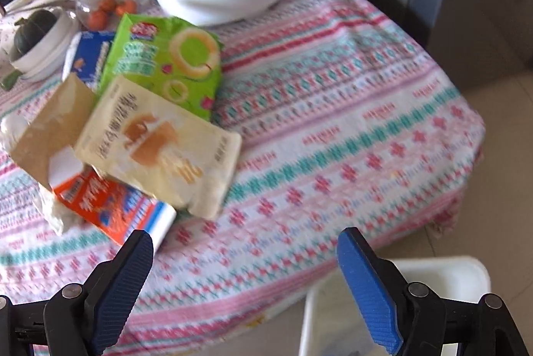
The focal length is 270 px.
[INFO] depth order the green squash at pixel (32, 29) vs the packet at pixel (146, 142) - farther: The green squash
